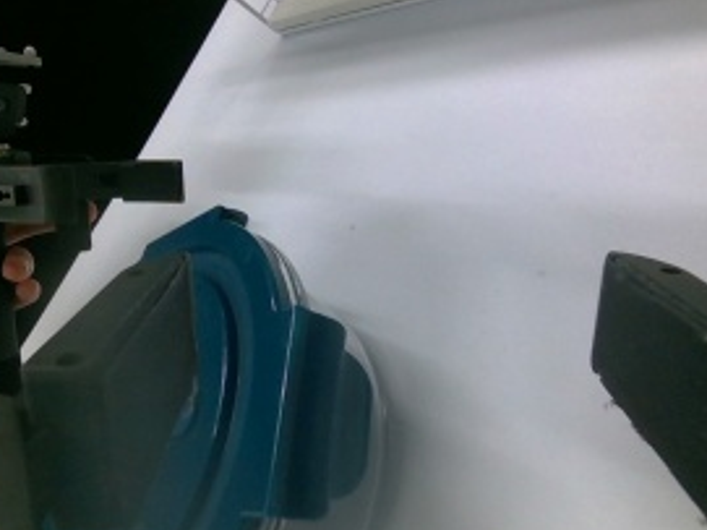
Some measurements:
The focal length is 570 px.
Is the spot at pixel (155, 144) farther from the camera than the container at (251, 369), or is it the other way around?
the spot at pixel (155, 144)
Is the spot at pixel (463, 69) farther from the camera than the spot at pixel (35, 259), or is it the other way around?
the spot at pixel (35, 259)
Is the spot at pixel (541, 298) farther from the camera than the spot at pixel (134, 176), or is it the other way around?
the spot at pixel (134, 176)
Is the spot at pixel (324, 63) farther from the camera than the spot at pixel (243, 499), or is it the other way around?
the spot at pixel (324, 63)
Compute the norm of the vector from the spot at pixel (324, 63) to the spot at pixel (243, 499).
~10.9 inches
